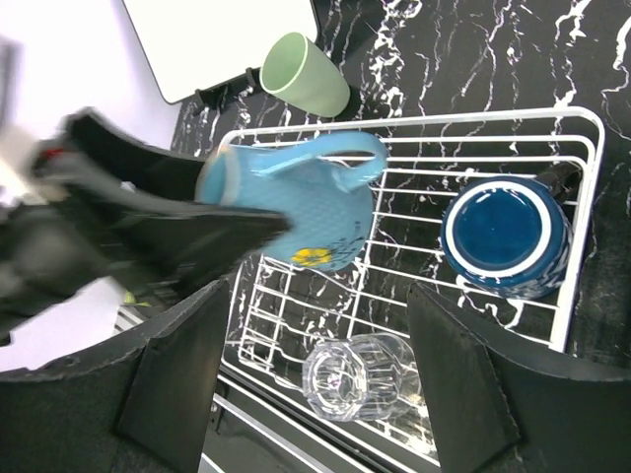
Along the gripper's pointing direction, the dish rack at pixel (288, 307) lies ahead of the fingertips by 18.7 cm.
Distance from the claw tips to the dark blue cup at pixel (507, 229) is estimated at 18.3 cm.
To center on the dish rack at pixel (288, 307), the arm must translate left.
